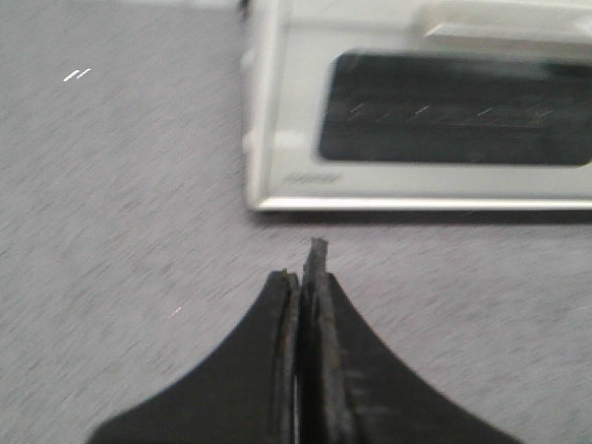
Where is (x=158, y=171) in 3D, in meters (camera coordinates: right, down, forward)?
(-0.119, -0.044, 0.432)

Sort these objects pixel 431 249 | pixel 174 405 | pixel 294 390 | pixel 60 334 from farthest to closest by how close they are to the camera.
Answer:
pixel 431 249 > pixel 60 334 > pixel 294 390 > pixel 174 405

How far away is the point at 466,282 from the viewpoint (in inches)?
14.99

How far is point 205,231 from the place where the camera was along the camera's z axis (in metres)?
0.391

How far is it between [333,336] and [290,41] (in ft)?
0.740

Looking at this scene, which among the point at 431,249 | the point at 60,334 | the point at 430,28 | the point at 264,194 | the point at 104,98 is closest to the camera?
the point at 430,28

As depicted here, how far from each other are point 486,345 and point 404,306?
5.9 cm

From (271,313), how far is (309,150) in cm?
25.3

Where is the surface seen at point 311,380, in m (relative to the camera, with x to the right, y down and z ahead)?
(0.003, 0.029, 0.093)

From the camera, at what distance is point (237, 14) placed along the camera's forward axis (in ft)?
2.125

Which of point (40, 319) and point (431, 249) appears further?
point (431, 249)

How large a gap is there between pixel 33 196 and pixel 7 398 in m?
0.165

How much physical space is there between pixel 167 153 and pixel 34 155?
10.8 cm

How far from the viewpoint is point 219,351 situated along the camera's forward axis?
8.4 centimetres

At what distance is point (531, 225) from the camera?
43.1 cm

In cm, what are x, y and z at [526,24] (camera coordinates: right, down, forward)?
(13.1, -11.2, 27.7)

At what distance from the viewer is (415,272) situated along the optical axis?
38.4 cm

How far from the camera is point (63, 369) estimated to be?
307mm

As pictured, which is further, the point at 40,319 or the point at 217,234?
the point at 217,234

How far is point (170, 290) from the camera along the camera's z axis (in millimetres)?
352

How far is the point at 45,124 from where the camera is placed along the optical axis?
1.502ft

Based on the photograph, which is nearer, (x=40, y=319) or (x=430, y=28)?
(x=430, y=28)

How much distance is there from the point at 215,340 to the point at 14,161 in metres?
0.241
